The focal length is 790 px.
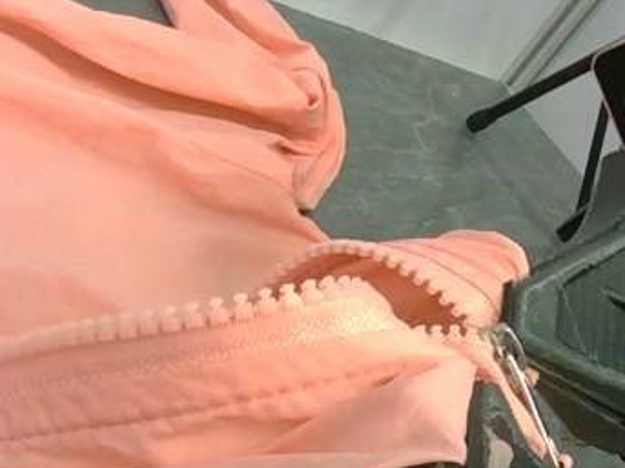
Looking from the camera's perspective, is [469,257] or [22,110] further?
[22,110]

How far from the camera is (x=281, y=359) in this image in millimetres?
130

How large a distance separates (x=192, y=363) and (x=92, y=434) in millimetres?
22

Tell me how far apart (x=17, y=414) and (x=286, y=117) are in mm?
362

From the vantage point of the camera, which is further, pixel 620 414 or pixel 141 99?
pixel 141 99

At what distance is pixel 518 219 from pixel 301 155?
0.779 feet

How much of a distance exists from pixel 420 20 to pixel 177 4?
33.8 centimetres

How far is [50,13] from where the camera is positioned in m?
0.44

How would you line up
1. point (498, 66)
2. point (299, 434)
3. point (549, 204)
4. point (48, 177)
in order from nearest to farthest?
point (299, 434)
point (48, 177)
point (549, 204)
point (498, 66)

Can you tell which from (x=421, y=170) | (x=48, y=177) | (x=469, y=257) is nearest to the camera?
(x=469, y=257)

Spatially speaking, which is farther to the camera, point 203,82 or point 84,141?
point 203,82

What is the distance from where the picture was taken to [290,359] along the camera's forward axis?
0.13 meters

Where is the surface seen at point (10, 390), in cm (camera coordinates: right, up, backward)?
(-5.0, -2.7, -14.3)

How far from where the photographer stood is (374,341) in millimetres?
133

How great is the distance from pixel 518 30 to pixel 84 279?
27.70 inches

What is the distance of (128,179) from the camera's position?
39.8 cm

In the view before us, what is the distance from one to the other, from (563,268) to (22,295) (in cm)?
21.3

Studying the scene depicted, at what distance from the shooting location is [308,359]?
0.13 m

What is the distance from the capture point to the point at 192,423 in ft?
0.43

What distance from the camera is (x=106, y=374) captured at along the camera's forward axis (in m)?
0.14

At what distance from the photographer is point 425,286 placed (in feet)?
0.49

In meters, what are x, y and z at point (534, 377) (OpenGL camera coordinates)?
(0.047, -0.031, -0.162)

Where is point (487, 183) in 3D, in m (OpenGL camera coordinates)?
(0.152, 0.045, -0.674)
